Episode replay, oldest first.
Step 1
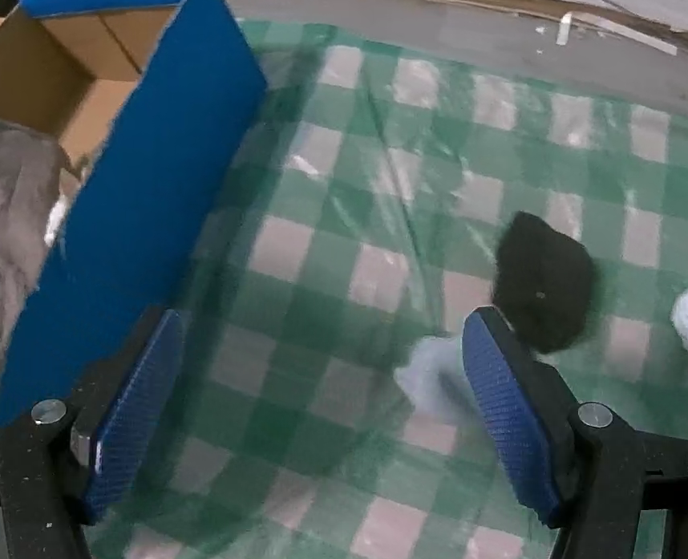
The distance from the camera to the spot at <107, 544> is 24.9 cm.
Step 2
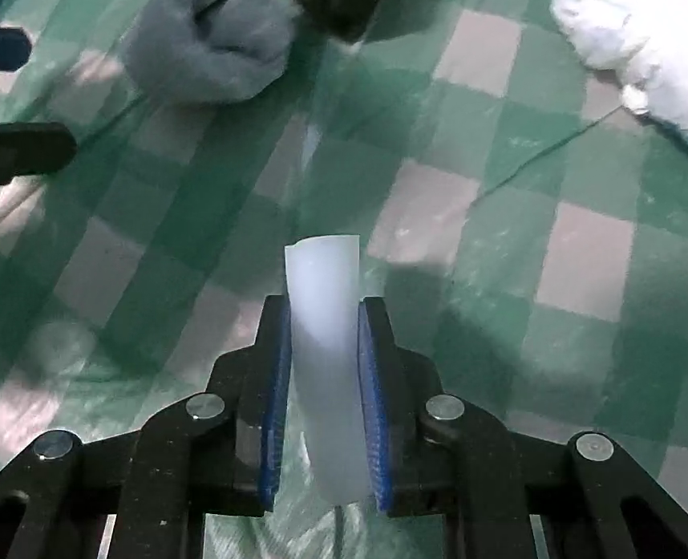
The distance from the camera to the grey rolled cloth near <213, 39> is 15.0 cm.
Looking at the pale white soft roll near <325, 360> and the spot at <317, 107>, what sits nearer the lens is the pale white soft roll near <325, 360>.
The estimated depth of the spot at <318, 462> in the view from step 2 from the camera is 11.6 cm.
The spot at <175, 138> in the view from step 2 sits 17.9 cm from the camera.
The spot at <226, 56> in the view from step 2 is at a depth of 15.2 cm.
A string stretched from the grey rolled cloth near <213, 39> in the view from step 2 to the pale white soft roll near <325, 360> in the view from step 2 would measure 11.3 cm.
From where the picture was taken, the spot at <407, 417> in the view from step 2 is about 7.9 cm away.
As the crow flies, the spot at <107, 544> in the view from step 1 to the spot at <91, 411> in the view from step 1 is 24.5 cm.
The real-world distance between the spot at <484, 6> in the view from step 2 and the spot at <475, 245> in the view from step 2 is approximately 9.6 cm.
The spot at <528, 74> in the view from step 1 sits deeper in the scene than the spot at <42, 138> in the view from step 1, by 41.2 cm.
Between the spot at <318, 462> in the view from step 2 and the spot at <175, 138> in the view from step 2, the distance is 13.1 cm.
